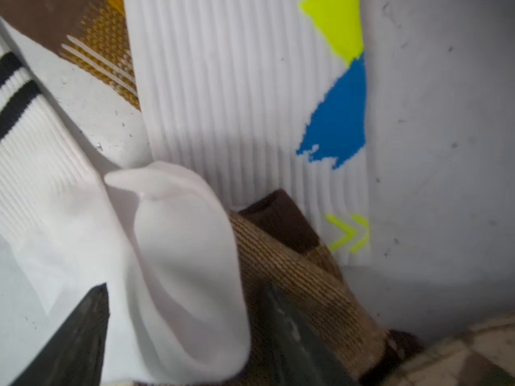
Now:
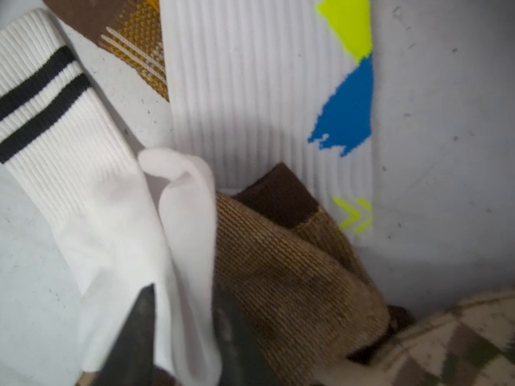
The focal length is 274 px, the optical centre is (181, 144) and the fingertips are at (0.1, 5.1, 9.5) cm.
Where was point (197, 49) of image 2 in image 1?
[169, 56]
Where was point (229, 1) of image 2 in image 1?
[202, 2]
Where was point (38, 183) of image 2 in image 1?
out of view
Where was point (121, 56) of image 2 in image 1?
[85, 67]
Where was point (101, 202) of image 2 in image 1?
[59, 216]
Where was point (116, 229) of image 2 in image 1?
[76, 243]
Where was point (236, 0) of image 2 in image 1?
[210, 0]
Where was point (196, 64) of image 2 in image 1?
[169, 73]
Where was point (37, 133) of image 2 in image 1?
out of view
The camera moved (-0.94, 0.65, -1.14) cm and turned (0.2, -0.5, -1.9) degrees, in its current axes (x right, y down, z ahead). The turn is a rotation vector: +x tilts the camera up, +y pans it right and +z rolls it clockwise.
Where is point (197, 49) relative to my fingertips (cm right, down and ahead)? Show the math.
In image 1: (169, 56)
Lens distortion: small
With the camera's turn undone = (169, 56) rotated by (-0.2, 0.5, 1.9) degrees = (174, 57)
Shift in x = 174 - 197 = -23 px
Pixels from centre = 174 - 181 = -7 px
Depth = (focal length * move right - pixels from centre * move ahead) / shift = (274 * (-0.94) - (-7) * (-1.14)) / (-23) = (-257.56 - 7.98) / (-23) = -265.54 / (-23) = 11.5 cm
Right of the camera ≈ 0.7 cm
Down from the camera ≈ -3.8 cm
Offset = (right, down, depth) - fingertips = (0.7, -3.8, 11.5) - (0.1, 5.1, 9.5) = (0.6, -8.9, 2.0) cm
If I closed now, would that point be between the fingertips? no
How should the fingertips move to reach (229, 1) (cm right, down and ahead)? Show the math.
In image 1: (202, 2)
Lens distortion: small
With the camera's turn undone = (202, 2) rotated by (-0.2, 0.5, 1.9) degrees = (209, 4)
Shift in x = 209 - 229 = -20 px
Pixels from centre = 209 - 181 = 28 px
Depth = (focal length * move right - pixels from centre * move ahead) / shift = (274 * (-0.94) - 28 * (-1.14)) / (-20) = (-257.56 - (-31.92)) / (-20) = -225.64 / (-20) = 11.3 cm
Right of the camera ≈ 2.0 cm
Down from the camera ≈ -5.5 cm
Offset = (right, down, depth) - fingertips = (2.0, -5.5, 11.3) - (0.1, 5.1, 9.5) = (1.9, -10.6, 1.8) cm
If I closed now, would that point be between the fingertips? no
